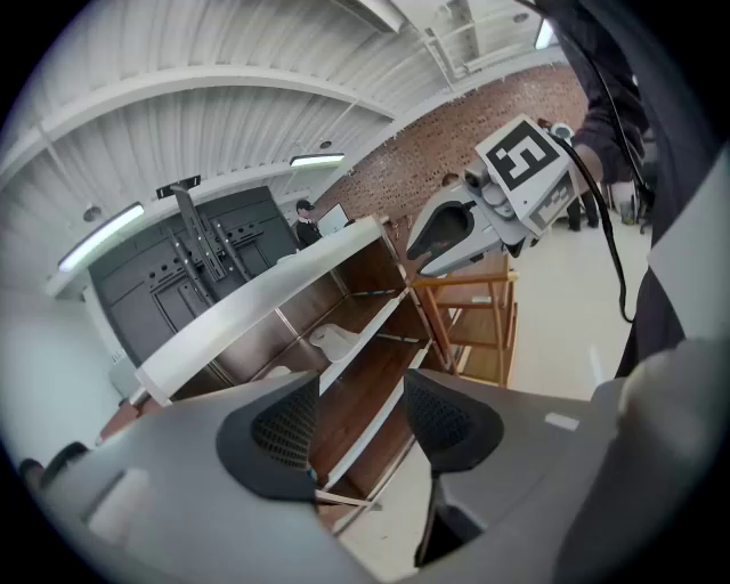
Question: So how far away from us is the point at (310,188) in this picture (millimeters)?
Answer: 4423 mm

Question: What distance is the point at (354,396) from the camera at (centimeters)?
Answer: 68.3 cm

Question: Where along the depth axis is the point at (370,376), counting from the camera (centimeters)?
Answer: 74.2 cm

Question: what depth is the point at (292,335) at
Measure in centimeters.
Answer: 76.2 cm

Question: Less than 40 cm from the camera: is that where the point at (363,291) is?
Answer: no

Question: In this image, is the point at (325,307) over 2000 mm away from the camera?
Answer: no

